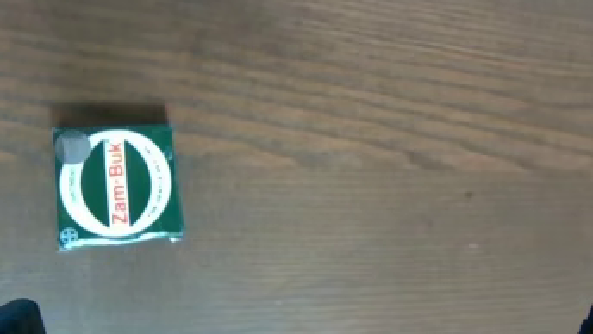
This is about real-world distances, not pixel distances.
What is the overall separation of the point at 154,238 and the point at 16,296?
2.96 inches

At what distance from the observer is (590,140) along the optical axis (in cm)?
43.8

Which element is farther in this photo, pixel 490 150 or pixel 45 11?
pixel 490 150

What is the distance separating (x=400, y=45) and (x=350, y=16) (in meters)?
0.042

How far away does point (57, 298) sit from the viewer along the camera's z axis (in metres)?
0.304

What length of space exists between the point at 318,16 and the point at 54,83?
170 mm

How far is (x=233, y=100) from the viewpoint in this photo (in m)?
0.347

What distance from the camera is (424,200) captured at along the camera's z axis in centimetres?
38.4

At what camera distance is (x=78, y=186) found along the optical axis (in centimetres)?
28.9

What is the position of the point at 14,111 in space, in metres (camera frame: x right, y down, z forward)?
(-0.154, -0.031, 0.307)

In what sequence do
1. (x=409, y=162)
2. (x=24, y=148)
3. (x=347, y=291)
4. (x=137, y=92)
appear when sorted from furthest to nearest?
(x=409, y=162), (x=347, y=291), (x=137, y=92), (x=24, y=148)

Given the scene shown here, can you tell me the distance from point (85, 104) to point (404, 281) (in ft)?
0.745

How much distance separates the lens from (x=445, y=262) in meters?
0.383

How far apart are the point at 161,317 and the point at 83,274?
0.160 feet

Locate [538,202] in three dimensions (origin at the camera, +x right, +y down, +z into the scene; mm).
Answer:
(181, 26, 415)

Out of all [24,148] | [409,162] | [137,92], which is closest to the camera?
[24,148]

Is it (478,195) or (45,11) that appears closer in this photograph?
(45,11)

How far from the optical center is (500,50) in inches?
16.51

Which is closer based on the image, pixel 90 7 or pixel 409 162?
pixel 90 7

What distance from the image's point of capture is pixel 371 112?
14.87 inches

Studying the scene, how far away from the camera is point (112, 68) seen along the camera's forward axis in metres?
0.326

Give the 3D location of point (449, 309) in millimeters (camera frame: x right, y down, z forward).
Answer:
(103, 95, 380)

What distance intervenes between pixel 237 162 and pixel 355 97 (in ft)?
0.307
